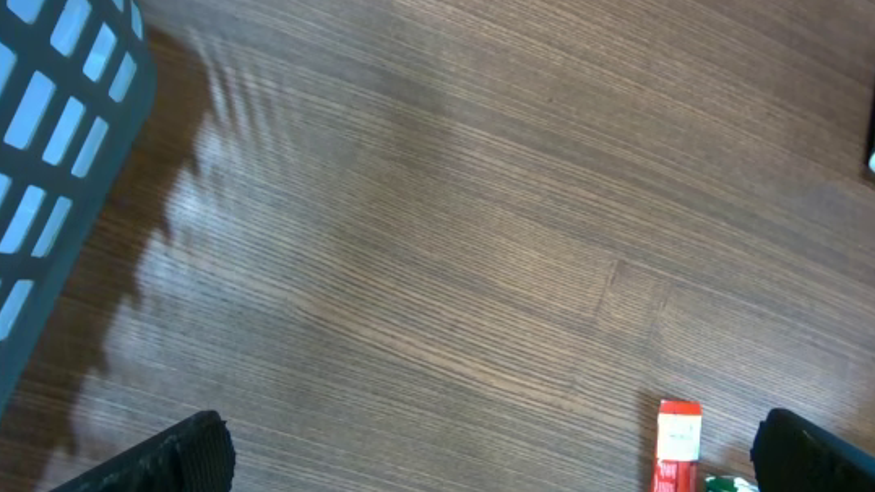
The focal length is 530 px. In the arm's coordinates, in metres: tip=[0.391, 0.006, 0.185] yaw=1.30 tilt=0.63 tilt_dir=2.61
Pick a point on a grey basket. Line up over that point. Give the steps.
Grey basket: at (64, 62)
Spot straight below the gripper: (427, 367)
Error right in the picture ≈ -0.140 m
Error up in the picture ≈ 0.115 m
Picture right, in the arm's axes = (cos(yaw), sin(yaw)) = (cos(1.30), sin(1.30)) = (0.267, 0.964)
Picture up, in the arm's axes = (-sin(yaw), cos(yaw)) = (-0.964, 0.267)
Move = error right * picture right + error up * picture up = -0.140 * (0.267, 0.964) + 0.115 * (-0.964, 0.267) = (-0.148, -0.104) m
Goal = tip + move = (0.391, 0.006) + (-0.148, -0.104) = (0.243, -0.098) m
Length of the move = sqrt((-0.148)^2 + (-0.104)^2) = 0.181 m
Lined up before the move (within 0.02 m)? 0.181 >= 0.02, so no
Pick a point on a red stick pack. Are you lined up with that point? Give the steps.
Red stick pack: at (674, 486)
Spot straight below the gripper: (427, 367)
Error right in the picture ≈ 0.141 m
Error up in the picture ≈ -0.067 m
Picture right, in the arm's axes = (cos(yaw), sin(yaw)) = (cos(1.30), sin(1.30)) = (0.267, 0.964)
Picture up, in the arm's axes = (-sin(yaw), cos(yaw)) = (-0.964, 0.267)
Move = error right * picture right + error up * picture up = 0.141 * (0.267, 0.964) + (-0.067) * (-0.964, 0.267) = (0.102, 0.118) m
Goal = tip + move = (0.391, 0.006) + (0.102, 0.118) = (0.493, 0.124) m
Length of the move = sqrt(0.102^2 + 0.118^2) = 0.156 m
Lined up (within 0.02 m)? 0.156 >= 0.02, so no
